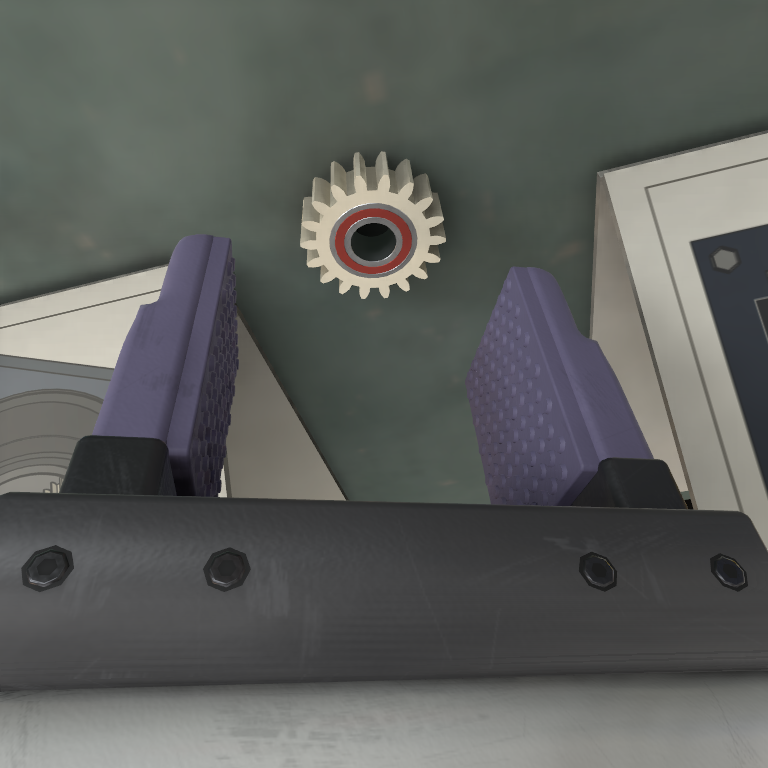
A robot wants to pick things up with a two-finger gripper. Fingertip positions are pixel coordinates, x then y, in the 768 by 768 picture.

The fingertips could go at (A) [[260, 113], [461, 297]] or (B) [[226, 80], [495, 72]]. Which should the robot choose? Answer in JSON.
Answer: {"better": "A", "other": "misses"}

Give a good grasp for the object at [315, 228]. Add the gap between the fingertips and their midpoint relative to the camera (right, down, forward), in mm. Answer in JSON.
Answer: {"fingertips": [[263, 230], [482, 213]], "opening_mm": 62, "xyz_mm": [-3, -46, 159]}

